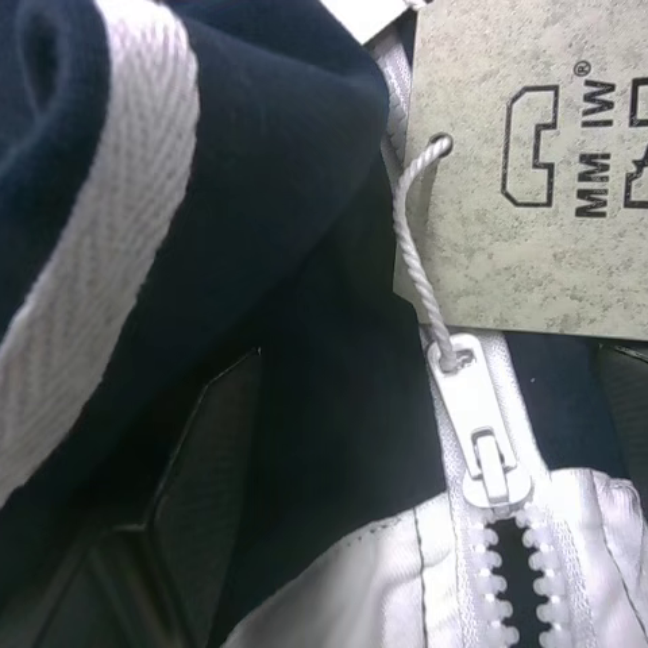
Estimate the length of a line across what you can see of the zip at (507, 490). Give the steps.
Actual size ~ 1.6 cm
Edge pixels: (451, 498), (541, 486)
Apparent size = sqrt((541 - 451)**2 + (498 - 486)**2) = 91 px
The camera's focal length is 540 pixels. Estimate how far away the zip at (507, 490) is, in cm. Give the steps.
Distance from the camera = focal length * actual size / apparent size = 540 * 1.6 / 91 = 9.5 cm
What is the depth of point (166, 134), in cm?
5.7
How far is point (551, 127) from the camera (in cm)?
9.3
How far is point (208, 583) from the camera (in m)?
0.072
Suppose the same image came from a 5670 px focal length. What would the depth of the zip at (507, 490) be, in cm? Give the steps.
Distance from the camera = focal length * actual size / apparent size = 5670 * 1.6 / 91 = 99.7 cm
